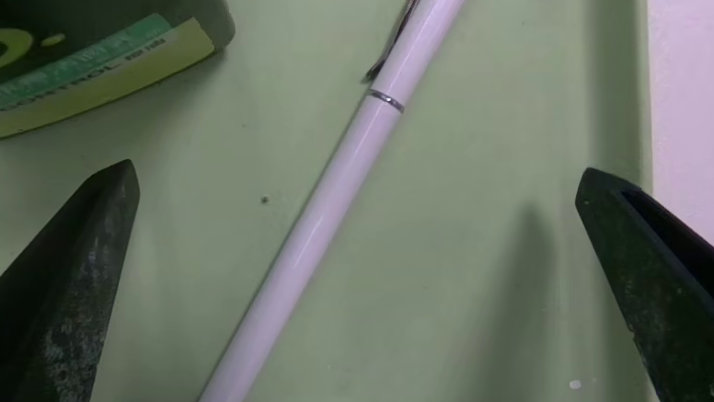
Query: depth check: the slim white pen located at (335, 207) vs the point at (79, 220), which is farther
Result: slim white pen located at (335, 207)
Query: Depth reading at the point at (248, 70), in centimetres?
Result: 13.7
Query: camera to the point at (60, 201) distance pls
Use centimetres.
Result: 13.4
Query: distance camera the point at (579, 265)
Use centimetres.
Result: 14.7
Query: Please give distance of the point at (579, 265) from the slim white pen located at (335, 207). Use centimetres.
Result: 6.1
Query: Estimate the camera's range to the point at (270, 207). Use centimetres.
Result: 13.9
